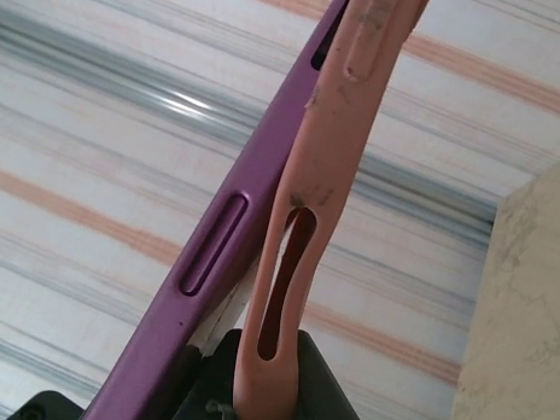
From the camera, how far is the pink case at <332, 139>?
7.4 centimetres.
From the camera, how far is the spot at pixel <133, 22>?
71.0 centimetres.
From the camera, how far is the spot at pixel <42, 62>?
83.3 centimetres.
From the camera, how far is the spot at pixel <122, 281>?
72.9 centimetres.
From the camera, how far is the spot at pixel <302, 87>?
8.0 centimetres.
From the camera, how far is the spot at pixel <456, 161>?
72.1 centimetres.
